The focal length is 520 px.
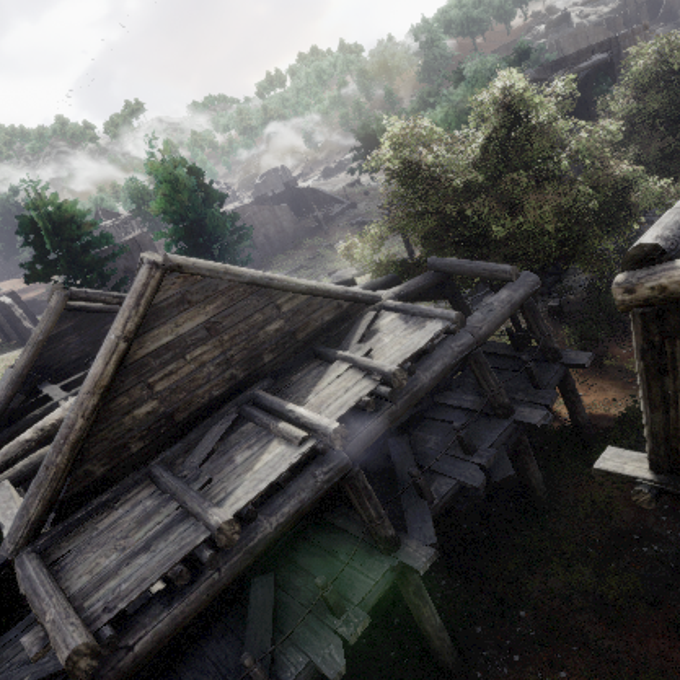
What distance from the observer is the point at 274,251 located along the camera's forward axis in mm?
54907

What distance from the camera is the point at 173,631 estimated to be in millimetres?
7207

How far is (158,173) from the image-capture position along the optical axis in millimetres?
26301

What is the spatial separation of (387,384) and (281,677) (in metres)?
5.06

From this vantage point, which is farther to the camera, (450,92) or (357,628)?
(450,92)

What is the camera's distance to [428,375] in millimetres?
10335

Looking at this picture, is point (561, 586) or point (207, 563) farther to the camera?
point (561, 586)

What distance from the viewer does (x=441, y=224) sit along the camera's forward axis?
48.6 ft

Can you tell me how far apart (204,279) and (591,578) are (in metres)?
9.80

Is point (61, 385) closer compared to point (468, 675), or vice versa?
point (468, 675)

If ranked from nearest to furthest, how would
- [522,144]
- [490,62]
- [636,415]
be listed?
1. [636,415]
2. [522,144]
3. [490,62]

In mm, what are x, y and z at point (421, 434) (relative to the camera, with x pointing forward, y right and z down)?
(12451, 1965, 2261)

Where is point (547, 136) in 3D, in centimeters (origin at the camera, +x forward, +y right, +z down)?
(1454, 588, -577)

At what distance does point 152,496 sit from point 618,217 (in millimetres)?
14275

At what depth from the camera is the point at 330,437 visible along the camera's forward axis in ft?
28.5

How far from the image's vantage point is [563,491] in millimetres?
12756

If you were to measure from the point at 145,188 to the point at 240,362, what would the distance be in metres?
69.5

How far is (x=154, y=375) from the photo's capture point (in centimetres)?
951

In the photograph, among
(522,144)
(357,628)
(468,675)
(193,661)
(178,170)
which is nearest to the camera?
(357,628)

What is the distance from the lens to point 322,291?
38.0 feet

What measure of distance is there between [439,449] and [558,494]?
3582 mm

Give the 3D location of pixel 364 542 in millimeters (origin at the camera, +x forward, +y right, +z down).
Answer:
(9951, 477, 3845)

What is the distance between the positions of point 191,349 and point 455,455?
19.4ft
